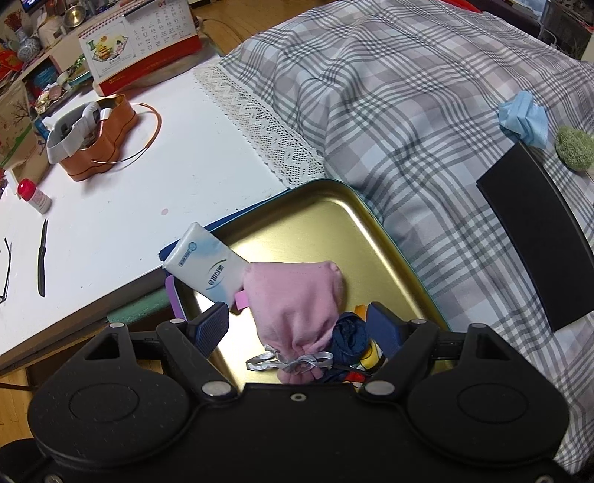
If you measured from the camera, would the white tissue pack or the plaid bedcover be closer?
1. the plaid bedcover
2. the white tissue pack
2. the white tissue pack
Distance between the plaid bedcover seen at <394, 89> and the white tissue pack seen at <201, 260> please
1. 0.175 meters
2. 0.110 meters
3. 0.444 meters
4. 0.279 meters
4. 0.279 meters
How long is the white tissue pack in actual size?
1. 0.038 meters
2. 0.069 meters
2. 0.069 meters
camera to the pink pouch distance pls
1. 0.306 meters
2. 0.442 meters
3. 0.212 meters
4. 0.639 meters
3. 0.212 meters
